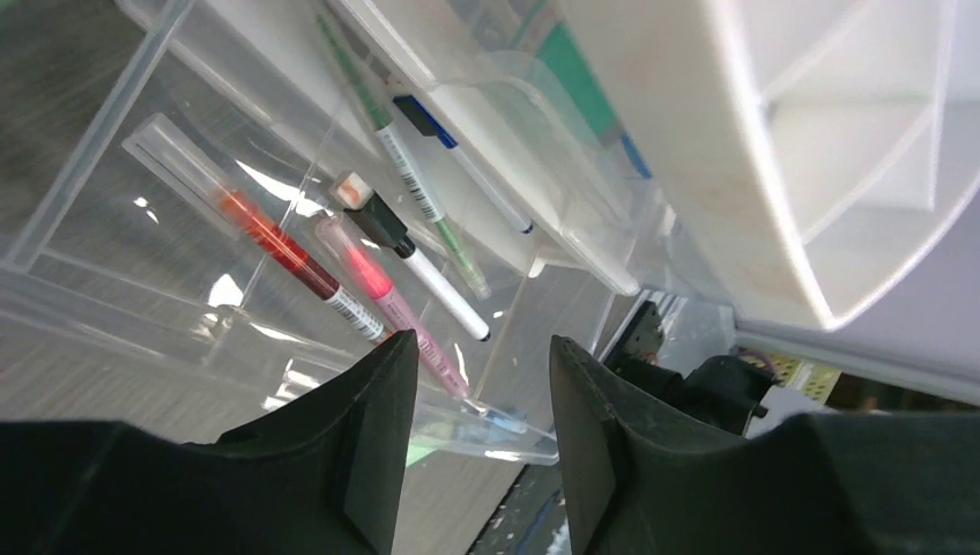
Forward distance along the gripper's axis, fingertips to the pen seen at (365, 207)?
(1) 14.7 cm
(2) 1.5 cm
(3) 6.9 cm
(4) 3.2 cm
3
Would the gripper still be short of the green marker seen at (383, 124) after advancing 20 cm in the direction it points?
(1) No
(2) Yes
1
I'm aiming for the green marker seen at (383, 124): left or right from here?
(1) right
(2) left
2
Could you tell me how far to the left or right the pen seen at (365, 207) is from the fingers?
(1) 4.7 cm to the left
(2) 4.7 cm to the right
1
